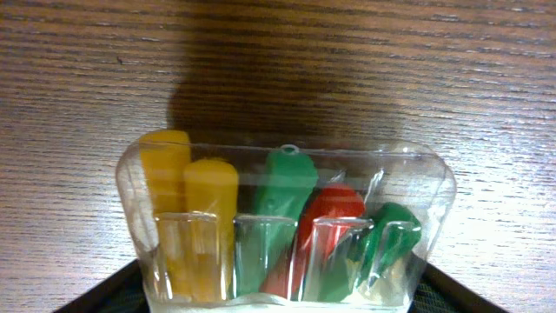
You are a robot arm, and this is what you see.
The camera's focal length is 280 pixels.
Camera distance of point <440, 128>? Close to 7.3 centimeters.
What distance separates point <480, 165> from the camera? That's 7.8 centimeters.
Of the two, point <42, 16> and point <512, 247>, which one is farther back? It would be point <512, 247>.
